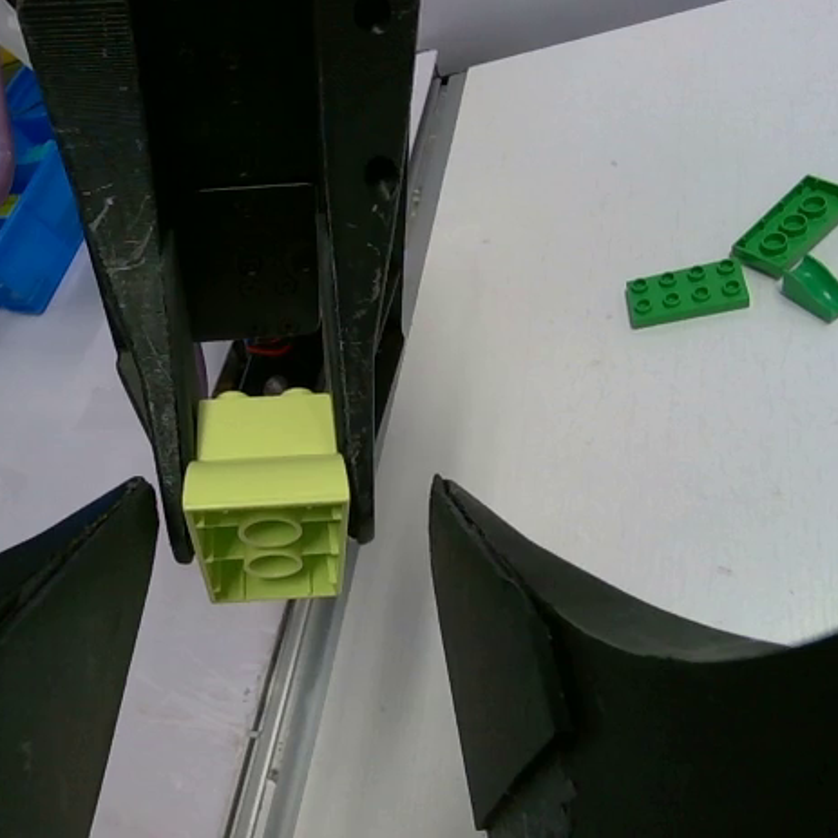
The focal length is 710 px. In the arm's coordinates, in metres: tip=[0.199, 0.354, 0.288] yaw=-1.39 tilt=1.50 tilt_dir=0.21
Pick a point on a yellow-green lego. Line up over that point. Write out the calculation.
Yellow-green lego: pixel (268, 489)
Going straight down, the gripper lands at: (292, 493)
Offset right in the image ≈ 0.000 m
Offset up in the image ≈ -0.004 m
Image right, in the arm's axes = (cos(yaw), sin(yaw)) = (cos(-1.39), sin(-1.39)) = (0.180, -0.984)
Image up, in the arm's axes = (-sin(yaw), cos(yaw)) = (0.984, 0.180)
Move = offset right × image right + offset up × image up = 0.000 × (0.180, -0.984) + (-0.004) × (0.984, 0.180) = (-0.004, -0.001) m
New position = tip + move = (0.199, 0.354) + (-0.004, -0.001) = (0.195, 0.353) m
Distance to move = √((-0.004)² + (-0.001)²) = 0.004 m
Already lined up (within 0.02 m)? 0.004 < 0.02, so yes
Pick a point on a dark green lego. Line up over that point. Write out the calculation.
Dark green lego: pixel (811, 285)
Going straight down, the gripper lands at: (292, 493)
Offset right in the image ≈ 0.189 m
Offset up in the image ≈ 0.208 m
Image right, in the arm's axes = (cos(yaw), sin(yaw)) = (cos(-1.39), sin(-1.39)) = (0.180, -0.984)
Image up, in the arm's axes = (-sin(yaw), cos(yaw)) = (0.984, 0.180)
Move = offset right × image right + offset up × image up = 0.189 × (0.180, -0.984) + 0.208 × (0.984, 0.180) = (0.239, -0.149) m
New position = tip + move = (0.199, 0.354) + (0.239, -0.149) = (0.438, 0.205) m
Distance to move = √(0.239² + (-0.149)²) = 0.282 m
Already lined up (within 0.02 m)? 0.282 ≥ 0.02, so no
